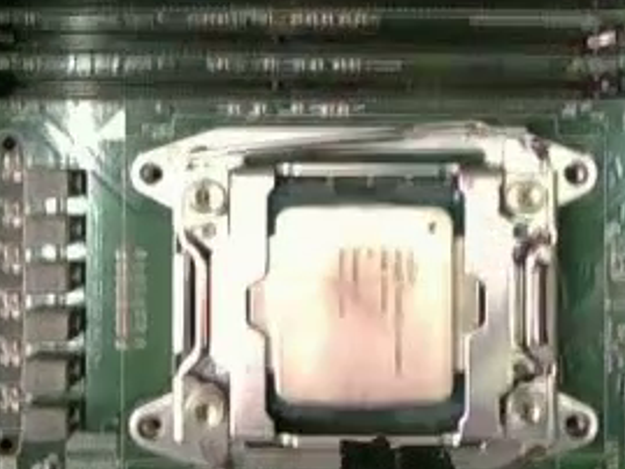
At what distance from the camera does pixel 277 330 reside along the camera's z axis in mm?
201

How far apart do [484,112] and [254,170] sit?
0.052 meters

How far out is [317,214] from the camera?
0.198 meters

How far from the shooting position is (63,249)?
201 mm

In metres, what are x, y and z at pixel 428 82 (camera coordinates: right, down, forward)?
(0.026, -0.034, 0.201)

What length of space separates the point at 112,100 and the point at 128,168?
0.050 feet

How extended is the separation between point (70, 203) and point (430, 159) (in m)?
0.080

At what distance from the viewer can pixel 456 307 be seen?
20.0cm

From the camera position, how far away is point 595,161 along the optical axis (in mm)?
204

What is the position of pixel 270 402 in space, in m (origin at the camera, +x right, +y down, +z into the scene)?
(-0.009, 0.036, 0.205)

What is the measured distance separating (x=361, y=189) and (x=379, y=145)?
0.42 inches

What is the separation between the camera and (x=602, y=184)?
20.4 cm

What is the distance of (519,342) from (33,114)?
118 millimetres

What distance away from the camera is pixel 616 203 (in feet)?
0.671

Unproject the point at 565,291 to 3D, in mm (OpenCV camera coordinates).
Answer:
(57, 12, 206)

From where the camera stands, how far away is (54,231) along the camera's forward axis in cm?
19.9

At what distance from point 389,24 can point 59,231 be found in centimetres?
8.4

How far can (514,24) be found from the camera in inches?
7.83
